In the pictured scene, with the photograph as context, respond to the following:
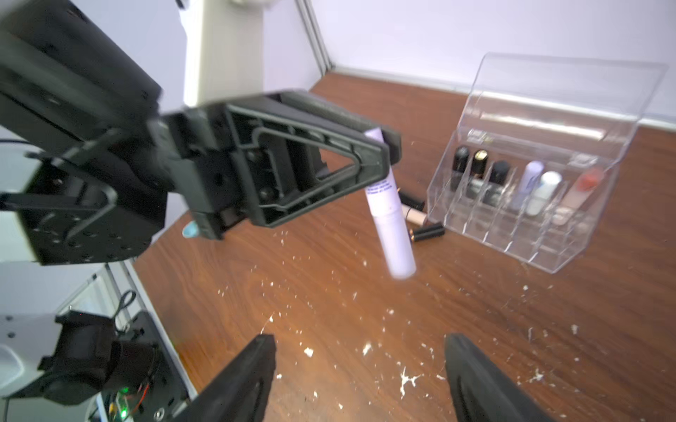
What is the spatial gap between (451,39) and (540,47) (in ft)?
0.51

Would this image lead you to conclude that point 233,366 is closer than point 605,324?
Yes

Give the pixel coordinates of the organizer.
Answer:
(548, 238)

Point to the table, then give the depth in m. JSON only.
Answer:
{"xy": [476, 329], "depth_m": 0.308}

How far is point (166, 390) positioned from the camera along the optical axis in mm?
367

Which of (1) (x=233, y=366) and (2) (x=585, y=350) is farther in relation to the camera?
(2) (x=585, y=350)

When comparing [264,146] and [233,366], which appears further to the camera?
[264,146]

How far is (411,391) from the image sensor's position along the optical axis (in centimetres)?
29.0

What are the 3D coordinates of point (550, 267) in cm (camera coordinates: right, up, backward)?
(26.9, -7.0, -31.6)

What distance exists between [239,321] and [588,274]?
0.52 m

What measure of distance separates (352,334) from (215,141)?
305mm

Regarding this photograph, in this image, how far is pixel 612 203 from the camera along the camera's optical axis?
13.70 inches

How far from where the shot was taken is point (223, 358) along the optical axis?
37.4 cm

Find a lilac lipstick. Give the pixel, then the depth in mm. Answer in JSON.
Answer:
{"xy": [393, 225], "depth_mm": 140}

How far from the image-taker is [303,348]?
35.1 centimetres

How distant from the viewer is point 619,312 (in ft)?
0.92

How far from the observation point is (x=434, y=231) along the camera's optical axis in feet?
1.26

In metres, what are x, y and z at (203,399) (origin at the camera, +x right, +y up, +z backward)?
(-0.038, -0.046, -0.062)

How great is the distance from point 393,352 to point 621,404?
0.23 m

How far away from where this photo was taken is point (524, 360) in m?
0.28
